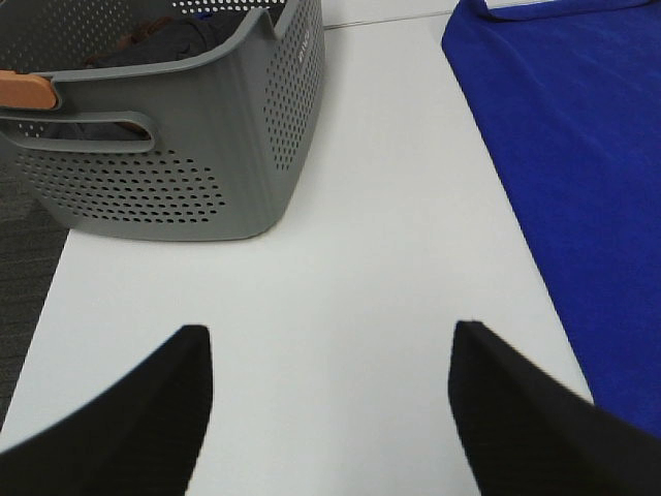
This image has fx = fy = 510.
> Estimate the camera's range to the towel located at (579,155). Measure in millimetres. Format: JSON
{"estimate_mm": 489}
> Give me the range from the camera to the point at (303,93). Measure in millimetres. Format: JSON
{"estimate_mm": 493}
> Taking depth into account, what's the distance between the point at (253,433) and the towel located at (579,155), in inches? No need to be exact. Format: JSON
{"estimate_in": 15}
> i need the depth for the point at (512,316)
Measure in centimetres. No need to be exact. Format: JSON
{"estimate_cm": 39}
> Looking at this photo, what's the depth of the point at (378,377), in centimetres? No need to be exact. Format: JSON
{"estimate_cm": 37}
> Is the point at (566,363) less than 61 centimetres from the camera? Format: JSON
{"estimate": true}
